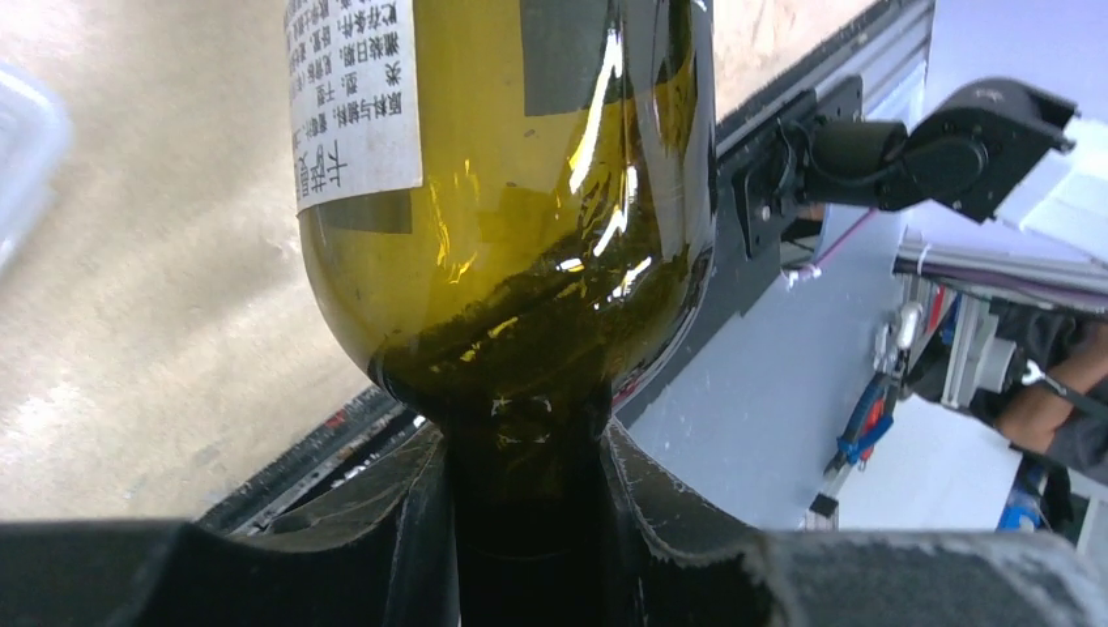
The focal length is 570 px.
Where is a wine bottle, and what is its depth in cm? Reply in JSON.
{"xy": [506, 163], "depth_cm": 7.4}
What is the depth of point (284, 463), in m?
0.209
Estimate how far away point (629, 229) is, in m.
0.083
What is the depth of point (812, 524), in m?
0.709
